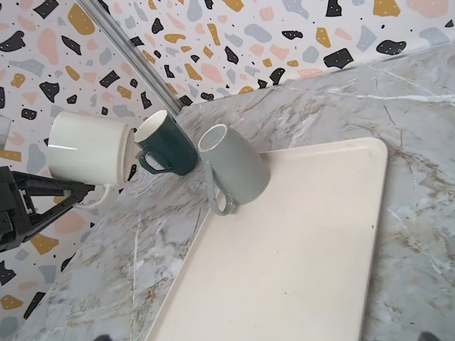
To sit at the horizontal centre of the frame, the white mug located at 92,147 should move right.
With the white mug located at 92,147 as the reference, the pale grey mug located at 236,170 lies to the right in the picture.
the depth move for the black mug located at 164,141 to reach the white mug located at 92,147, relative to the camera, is closer
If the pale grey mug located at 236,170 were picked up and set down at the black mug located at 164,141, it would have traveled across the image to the left.
